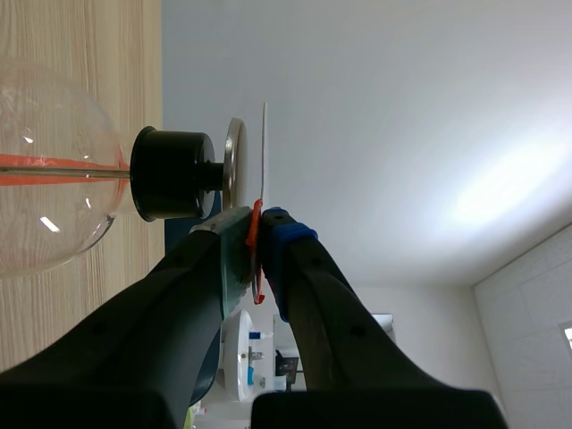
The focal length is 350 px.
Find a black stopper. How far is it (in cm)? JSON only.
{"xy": [175, 174], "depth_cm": 13.6}
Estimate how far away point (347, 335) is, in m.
0.066
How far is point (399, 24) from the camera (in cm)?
98.2
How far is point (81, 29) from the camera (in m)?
0.293
